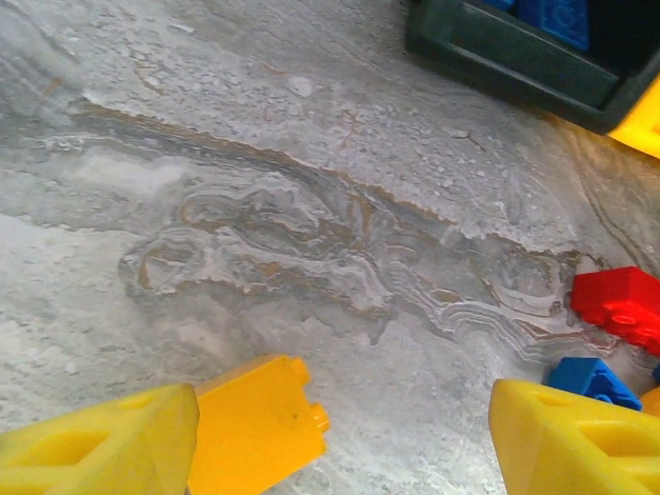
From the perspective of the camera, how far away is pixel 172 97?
16.4cm

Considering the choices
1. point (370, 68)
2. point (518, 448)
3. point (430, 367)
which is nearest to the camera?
point (518, 448)

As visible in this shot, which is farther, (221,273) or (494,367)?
(494,367)

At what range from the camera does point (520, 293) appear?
20.1 cm

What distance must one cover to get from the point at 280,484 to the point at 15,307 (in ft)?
0.35

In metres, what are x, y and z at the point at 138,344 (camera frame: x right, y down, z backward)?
(-0.065, 0.033, -0.140)

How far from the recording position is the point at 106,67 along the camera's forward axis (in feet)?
0.52

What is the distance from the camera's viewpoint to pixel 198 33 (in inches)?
6.85

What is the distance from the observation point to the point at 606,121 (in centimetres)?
20.3

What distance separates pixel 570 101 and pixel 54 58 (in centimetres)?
22.3

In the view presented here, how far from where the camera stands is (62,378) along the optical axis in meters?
0.13

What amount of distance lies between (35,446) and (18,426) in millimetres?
78

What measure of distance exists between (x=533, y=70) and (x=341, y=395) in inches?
6.63

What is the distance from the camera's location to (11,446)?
0.215 ft

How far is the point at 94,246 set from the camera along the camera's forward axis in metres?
0.14

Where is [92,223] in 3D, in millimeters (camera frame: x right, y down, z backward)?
(-83, -8, -144)

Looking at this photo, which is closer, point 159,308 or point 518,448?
point 518,448
